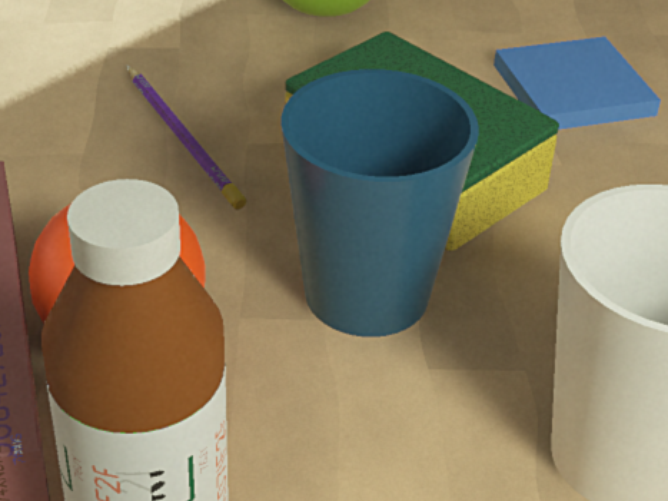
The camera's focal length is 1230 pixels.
Q: Find the distance between the cup seen at (642,371) and the camera.
A: 39.3 cm.
Q: Distance of the pencil seen at (189,140) from the lens?
A: 59.9 cm.
Q: Next: the spot at pixel (439,119) or the tile seen at (577,82), which is closer to the camera?
A: The spot at pixel (439,119).
